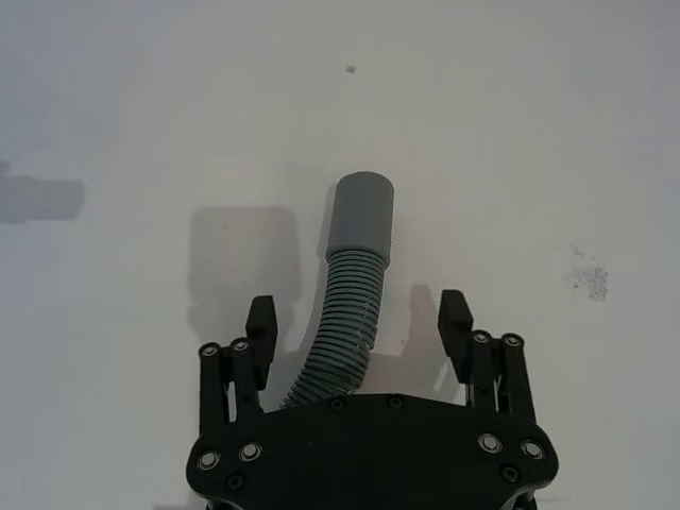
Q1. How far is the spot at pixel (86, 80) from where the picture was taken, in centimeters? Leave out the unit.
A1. 23.0

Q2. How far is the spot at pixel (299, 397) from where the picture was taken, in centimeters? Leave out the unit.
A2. 15.2

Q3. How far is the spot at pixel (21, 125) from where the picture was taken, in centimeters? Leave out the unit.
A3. 21.6

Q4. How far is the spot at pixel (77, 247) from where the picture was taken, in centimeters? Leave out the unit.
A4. 19.0

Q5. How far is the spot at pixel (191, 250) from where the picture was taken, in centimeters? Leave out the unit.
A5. 19.0

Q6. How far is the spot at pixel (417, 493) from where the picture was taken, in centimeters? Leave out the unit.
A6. 9.1

